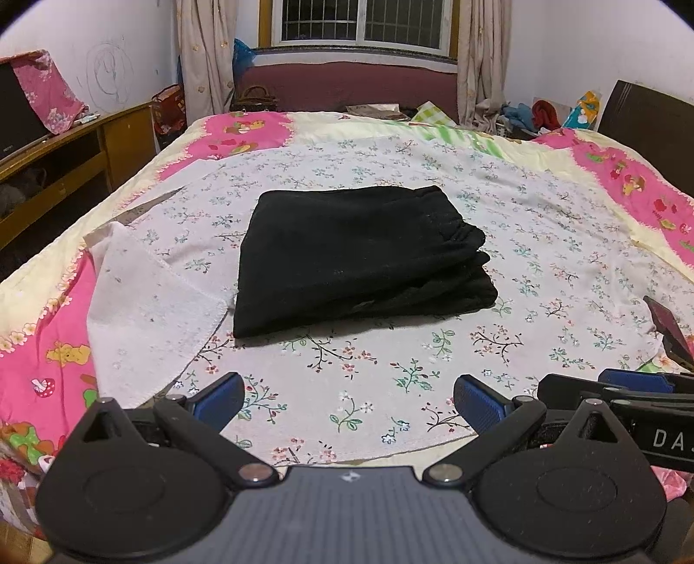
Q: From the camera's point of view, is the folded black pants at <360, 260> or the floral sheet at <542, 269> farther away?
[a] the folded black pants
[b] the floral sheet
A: b
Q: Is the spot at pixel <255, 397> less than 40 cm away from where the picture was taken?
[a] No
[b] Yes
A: b
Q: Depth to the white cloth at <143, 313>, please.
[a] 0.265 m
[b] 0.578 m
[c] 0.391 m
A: a
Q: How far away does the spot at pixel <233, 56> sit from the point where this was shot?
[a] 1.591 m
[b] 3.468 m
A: a
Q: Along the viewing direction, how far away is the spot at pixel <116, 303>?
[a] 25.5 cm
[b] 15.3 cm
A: a
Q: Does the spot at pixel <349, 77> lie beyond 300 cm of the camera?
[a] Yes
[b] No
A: b
